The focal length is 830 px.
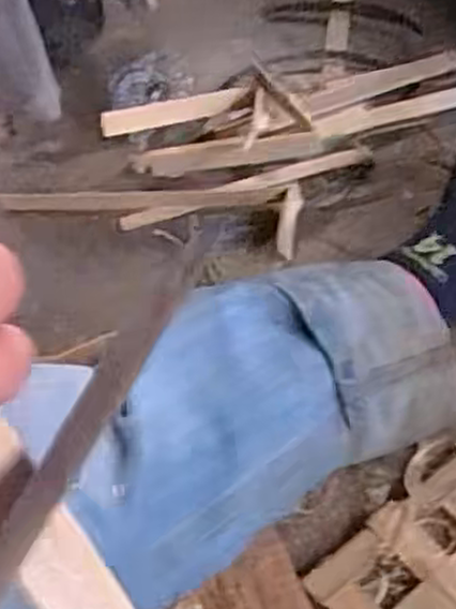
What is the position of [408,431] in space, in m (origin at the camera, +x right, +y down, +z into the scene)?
(0.119, 0.084, 0.536)

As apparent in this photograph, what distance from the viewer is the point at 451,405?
55.9 cm

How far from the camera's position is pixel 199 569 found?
0.435 meters

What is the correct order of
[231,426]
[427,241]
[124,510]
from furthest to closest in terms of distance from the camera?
[427,241] → [231,426] → [124,510]

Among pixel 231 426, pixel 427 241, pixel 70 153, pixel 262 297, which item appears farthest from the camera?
pixel 70 153

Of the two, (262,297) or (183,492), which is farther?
(262,297)

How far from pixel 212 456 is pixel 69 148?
1.639 ft

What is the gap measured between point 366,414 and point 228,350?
0.312ft

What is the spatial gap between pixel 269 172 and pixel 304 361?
0.330 metres

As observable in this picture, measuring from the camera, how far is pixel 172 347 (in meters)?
0.453

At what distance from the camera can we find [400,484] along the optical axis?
1.799 feet

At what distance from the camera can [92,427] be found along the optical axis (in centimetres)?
23.8

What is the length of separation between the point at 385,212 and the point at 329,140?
10.3 cm

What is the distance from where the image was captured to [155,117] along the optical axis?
2.685 ft

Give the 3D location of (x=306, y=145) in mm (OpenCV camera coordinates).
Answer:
(76, -151, 789)

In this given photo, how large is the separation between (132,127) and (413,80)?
0.956 ft

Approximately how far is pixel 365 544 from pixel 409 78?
518 mm

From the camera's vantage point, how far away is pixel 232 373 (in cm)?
46.8

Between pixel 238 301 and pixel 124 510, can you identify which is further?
pixel 238 301

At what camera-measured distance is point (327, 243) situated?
0.718 meters

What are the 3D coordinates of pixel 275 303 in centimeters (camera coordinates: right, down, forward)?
(2.9, 0.0, 50.2)

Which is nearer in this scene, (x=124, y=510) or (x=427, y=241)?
(x=124, y=510)

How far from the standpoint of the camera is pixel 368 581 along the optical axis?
0.500 metres
